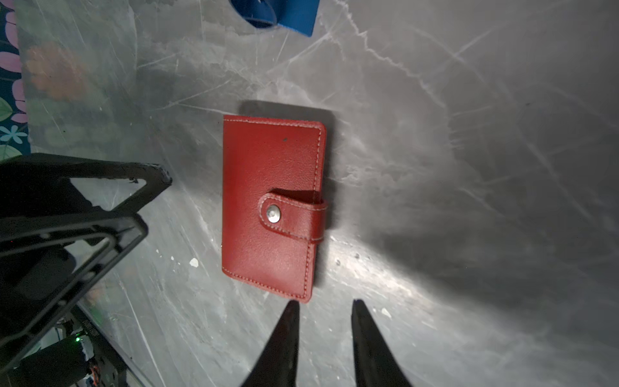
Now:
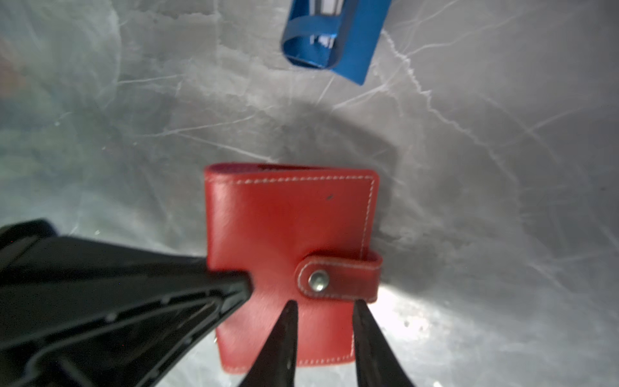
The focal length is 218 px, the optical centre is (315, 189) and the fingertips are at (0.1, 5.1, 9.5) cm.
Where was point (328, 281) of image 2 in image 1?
[280, 215]
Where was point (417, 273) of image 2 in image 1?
[363, 207]
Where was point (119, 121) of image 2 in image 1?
[139, 100]
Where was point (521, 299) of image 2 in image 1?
[454, 224]
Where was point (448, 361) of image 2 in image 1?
[393, 288]
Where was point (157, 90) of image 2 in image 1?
[163, 69]
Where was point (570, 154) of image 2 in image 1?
[493, 74]
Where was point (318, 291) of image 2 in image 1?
[273, 223]
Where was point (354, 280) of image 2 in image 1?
[300, 217]
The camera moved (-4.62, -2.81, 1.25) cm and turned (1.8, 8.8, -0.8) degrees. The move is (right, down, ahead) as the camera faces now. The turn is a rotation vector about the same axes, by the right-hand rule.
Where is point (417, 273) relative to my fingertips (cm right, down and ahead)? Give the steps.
Same point in image 1: (363, 207)
Lens distortion: small
With the camera's turn undone = (363, 207) rotated by (-1.8, -8.8, 0.8) degrees = (329, 214)
Shift in x = 329 − 417 = -88 px
Pixels from centre = 329 − 315 = 14 px
Depth = (focal length × move right − pixels from centre × move ahead) / shift = (218 × (-4.62) − 14 × 1.25) / (-88) = (-1007.16 − 17.5) / (-88) = -1024.66 / (-88) = 11.6 cm
Right of the camera ≈ 5.4 cm
Down from the camera ≈ 4.2 cm
From the fingertips = (right, down, depth) − fingertips = (5.4, 4.2, 11.6) − (0.1, 5.1, 9.5) = (5.3, -0.9, 2.1) cm
If I closed now, would that point be between the fingertips? no
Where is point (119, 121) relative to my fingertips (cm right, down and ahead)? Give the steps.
Same point in image 1: (139, 100)
Lens distortion: small
With the camera's turn undone = (139, 100) rotated by (-1.8, -8.8, 0.8) degrees = (80, 92)
Shift in x = 80 − 119 = -39 px
Pixels from centre = 80 − 315 = -235 px
Depth = (focal length × move right − pixels from centre × move ahead) / shift = (218 × (-4.62) − (-235) × 1.25) / (-39) = (-1007.16 − (-293.75)) / (-39) = -713.41 / (-39) = 18.3 cm
Right of the camera ≈ -16.6 cm
Down from the camera ≈ -5.4 cm
From the fingertips = (right, down, depth) − fingertips = (-16.6, -5.4, 18.3) − (0.1, 5.1, 9.5) = (-16.7, -10.5, 8.8) cm
If I closed now, would that point be between the fingertips? no
